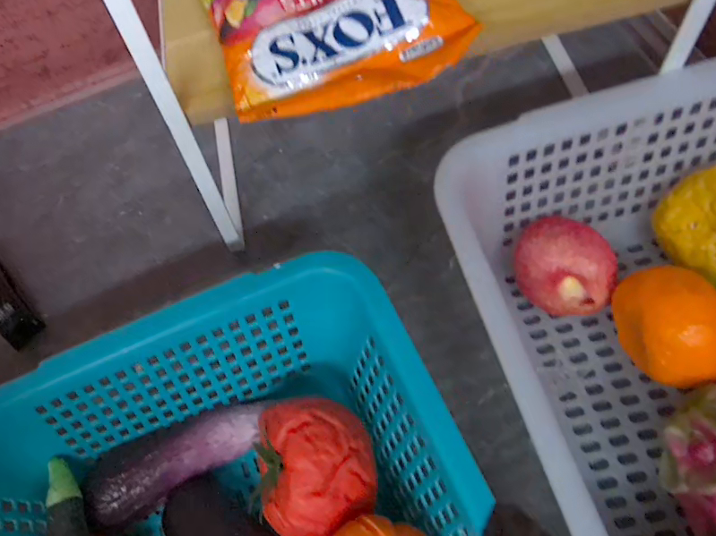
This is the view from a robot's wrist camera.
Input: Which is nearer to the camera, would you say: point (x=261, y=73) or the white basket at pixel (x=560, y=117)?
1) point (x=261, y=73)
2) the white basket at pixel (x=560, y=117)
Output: 1
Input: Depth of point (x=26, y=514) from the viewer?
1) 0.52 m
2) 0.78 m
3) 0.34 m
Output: 3
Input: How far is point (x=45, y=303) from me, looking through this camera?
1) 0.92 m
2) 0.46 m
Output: 2
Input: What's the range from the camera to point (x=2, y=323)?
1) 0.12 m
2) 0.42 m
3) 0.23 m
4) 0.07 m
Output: 2
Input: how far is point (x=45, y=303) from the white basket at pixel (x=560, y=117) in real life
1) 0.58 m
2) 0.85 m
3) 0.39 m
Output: 3
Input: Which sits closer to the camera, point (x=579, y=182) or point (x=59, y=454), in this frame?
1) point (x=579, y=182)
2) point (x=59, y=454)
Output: 2
